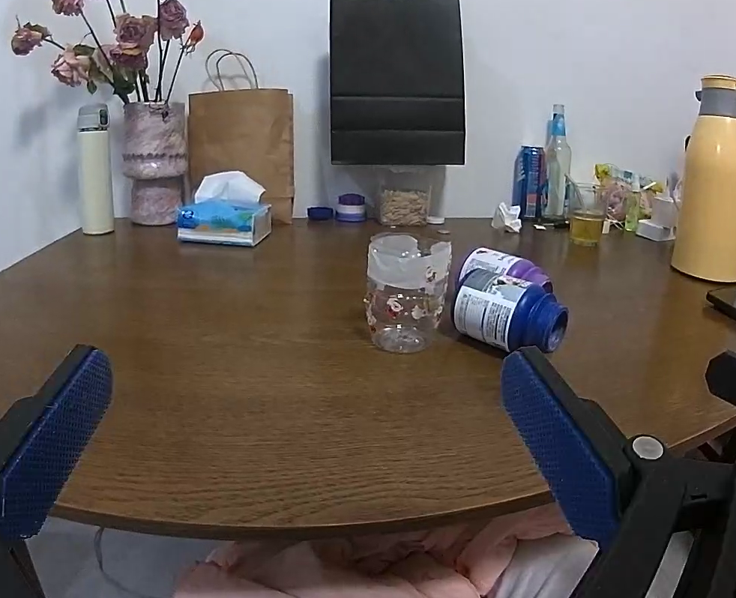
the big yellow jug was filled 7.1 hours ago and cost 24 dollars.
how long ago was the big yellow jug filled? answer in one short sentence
it was filled 7.1 hours ago.
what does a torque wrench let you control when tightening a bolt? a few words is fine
how much turning force is applied
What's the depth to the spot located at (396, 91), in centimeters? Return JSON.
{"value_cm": 77.0}
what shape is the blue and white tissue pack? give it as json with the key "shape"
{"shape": "rectangular box"}
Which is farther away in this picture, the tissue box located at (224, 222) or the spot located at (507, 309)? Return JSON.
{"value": "tissue box"}
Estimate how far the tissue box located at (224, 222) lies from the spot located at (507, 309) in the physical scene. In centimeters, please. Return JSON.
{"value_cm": 47.5}
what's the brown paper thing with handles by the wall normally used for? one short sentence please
it's normally used for carrying shopping or gifts.
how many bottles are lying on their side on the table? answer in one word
two
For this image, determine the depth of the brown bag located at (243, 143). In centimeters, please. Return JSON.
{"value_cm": 81.8}
